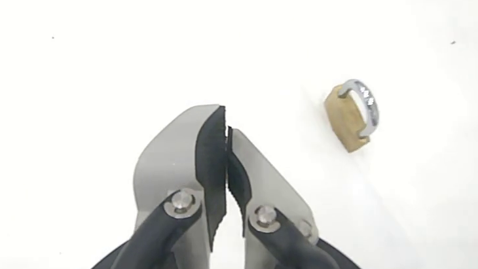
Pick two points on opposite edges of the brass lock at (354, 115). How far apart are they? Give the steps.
Physical span ≈ 4.3 cm
Endpoints: (339, 84), (368, 142)
Apparent span = √((368 - 339)² + (142 - 84)²) = 65 px
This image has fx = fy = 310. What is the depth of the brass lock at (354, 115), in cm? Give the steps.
Distance = focal length × physical span / apparent span = 310 × 4.3 / 65 = 20.5 cm
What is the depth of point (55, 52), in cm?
27.1
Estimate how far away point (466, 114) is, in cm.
24.4
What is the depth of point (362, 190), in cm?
23.2
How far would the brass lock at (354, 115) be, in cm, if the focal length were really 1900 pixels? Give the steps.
Distance = focal length × physical span / apparent span = 1900 × 4.3 / 65 = 125.7 cm
